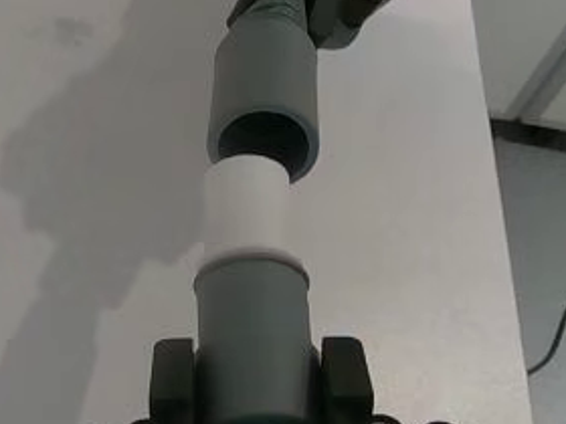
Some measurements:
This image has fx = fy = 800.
Report the depth value at the spot at (514, 61). (in m) 1.702
Camera-to-socket cuff seen at (265, 112) range? (in m) 0.232
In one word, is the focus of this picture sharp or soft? Soft
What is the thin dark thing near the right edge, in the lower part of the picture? A black cable
So how far away from us is the spot at (164, 241) in this picture? (in m) 0.339
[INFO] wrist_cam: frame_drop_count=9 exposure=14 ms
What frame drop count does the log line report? The log line reports a frame drop count of 9.
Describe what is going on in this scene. Two grey cylindrical parts are lined up above a pale tabletop, the lower one with a white cylindrical section sticking out towards the open end of the upper one. Dark gripper fingers hold the lower part, and shadows fall across the left of the table.
Give me the range from the camera to the white spigot seen at (253, 213). (in m) 0.189
